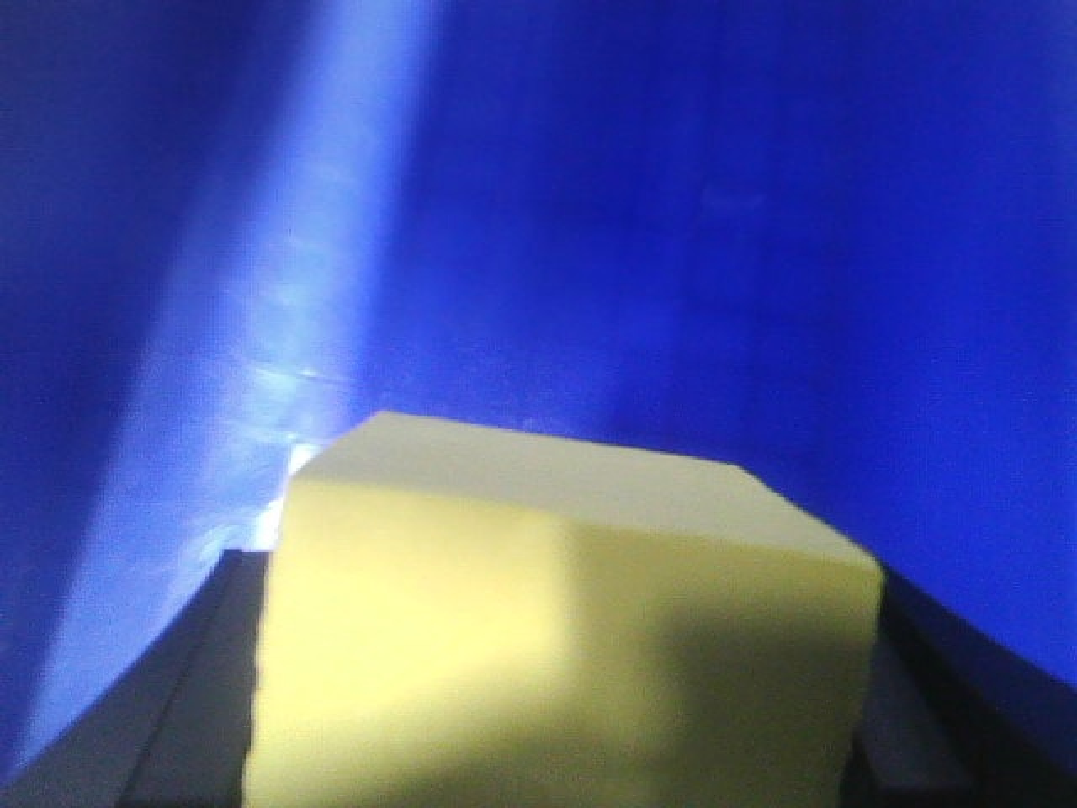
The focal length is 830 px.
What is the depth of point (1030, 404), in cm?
20.4
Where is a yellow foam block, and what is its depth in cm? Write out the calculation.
Pixel: (514, 618)
Edges: (267, 604), (865, 669)
Apparent size = √((865 - 267)² + (669 - 604)²) = 602 px
Actual size ≈ 5.9 cm
Distance from the camera = focal length × actual size / apparent size = 830 × 5.9 / 602 = 8.1 cm
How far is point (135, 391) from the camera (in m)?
0.345
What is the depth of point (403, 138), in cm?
38.7
